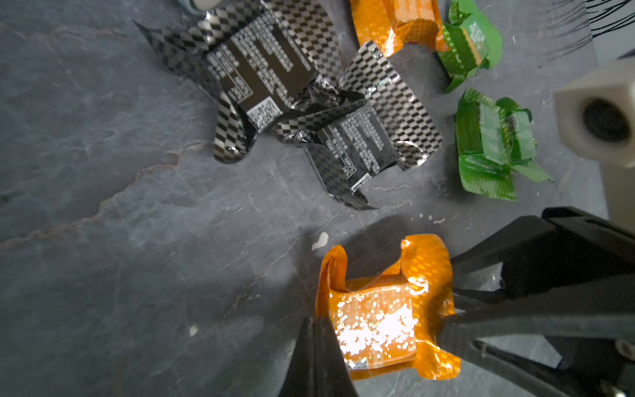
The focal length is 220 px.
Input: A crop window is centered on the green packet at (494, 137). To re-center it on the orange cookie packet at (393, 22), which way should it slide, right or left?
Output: Left
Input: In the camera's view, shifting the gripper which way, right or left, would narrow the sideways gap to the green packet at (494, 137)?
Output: Right
